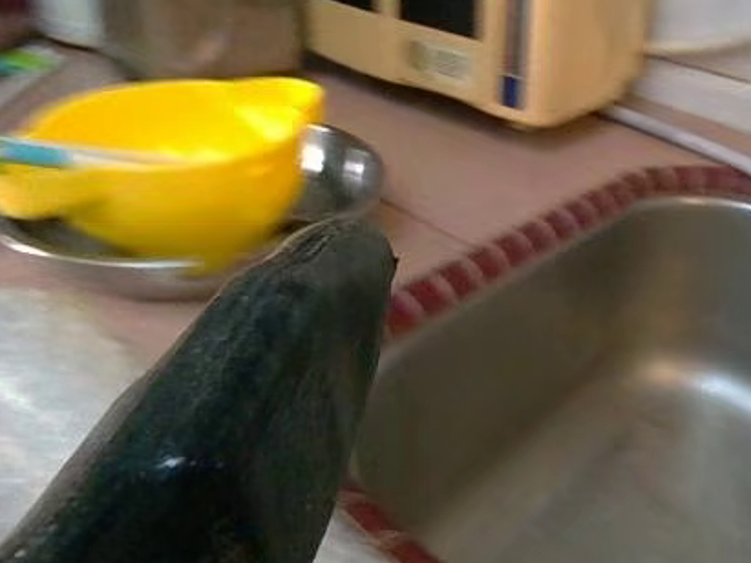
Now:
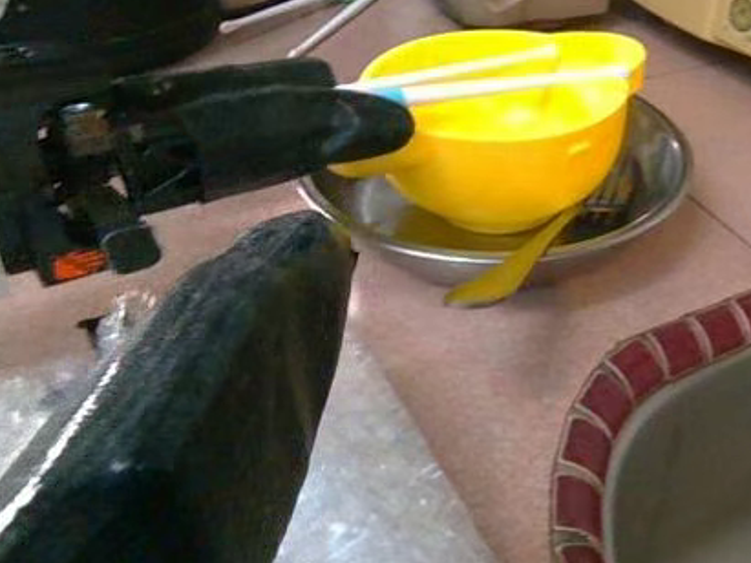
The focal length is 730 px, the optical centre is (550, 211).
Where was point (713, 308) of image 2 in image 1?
[419, 281]
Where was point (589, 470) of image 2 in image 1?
hidden
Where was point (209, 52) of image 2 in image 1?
out of view
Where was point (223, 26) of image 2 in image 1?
out of view
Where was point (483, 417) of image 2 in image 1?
hidden
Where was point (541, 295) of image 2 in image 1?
hidden
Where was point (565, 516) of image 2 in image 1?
hidden
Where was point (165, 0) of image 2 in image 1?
out of view
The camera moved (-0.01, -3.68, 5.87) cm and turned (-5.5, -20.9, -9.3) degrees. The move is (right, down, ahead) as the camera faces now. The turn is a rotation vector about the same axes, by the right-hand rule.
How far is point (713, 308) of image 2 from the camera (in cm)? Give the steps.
In image 1: (419, 281)
Lens distortion: small
Without the rotation = (419, 281) rotated by (5.5, 20.9, 9.3) degrees = (683, 210)
Parallax in y = 210 - 308 = -98 px
Pixels from centre = 210 - 211 = -1 px
Depth = (focal length × move down - pixels from centre × move ahead) / parallax = (730 × (-3.68) - (-1) × 5.87) / (-98) = (-2686.4 - (-5.87)) / (-98) = -2680.53 / (-98) = 27.4 cm
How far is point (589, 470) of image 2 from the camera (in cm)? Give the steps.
In image 1: hidden, so can't triangulate
Estimated depth ≈ 22.0 cm
